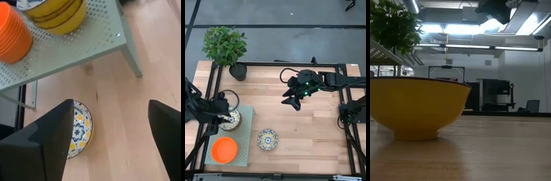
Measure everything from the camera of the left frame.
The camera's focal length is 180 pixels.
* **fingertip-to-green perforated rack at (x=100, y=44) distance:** 23 cm
